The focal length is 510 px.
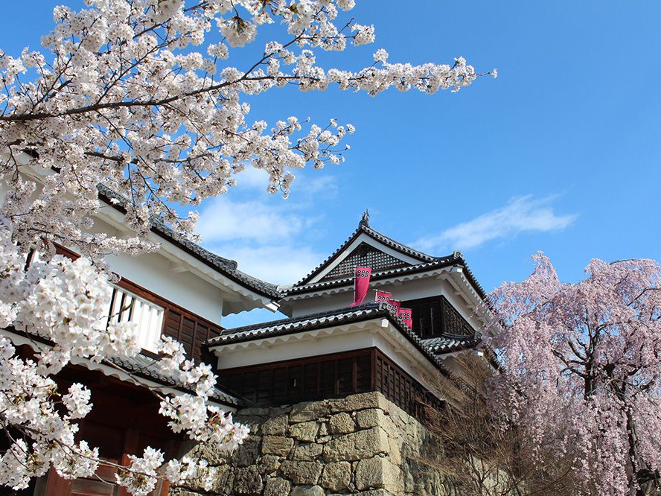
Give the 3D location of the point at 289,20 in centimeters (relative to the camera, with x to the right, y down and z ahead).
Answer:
(-25, -139, 316)

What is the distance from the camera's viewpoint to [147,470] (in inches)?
128

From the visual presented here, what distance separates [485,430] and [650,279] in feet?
12.7

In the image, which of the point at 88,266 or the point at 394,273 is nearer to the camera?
the point at 88,266

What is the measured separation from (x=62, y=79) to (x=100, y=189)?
3.18 m

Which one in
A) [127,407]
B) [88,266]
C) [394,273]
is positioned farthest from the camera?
[394,273]

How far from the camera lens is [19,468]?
2972 mm

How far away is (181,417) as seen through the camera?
114 inches

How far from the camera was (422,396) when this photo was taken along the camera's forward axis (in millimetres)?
9102

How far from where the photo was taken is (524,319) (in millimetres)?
8950

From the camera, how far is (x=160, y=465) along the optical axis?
3432 mm

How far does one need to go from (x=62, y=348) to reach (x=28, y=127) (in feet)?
4.87

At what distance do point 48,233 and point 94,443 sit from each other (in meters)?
3.92

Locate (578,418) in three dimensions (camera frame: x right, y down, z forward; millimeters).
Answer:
(3790, 2605, 7754)

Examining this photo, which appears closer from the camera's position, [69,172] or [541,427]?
[69,172]

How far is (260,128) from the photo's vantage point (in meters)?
4.13

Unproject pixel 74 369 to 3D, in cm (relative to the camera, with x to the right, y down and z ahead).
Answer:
(-292, 139, 595)

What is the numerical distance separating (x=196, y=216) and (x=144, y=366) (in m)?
2.82

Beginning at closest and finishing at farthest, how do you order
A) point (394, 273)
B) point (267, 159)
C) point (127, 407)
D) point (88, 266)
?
1. point (88, 266)
2. point (267, 159)
3. point (127, 407)
4. point (394, 273)

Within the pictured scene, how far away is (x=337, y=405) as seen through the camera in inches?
295

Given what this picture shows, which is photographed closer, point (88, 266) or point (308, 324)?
point (88, 266)

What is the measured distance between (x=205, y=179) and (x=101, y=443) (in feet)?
14.3

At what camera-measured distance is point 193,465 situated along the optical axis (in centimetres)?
318
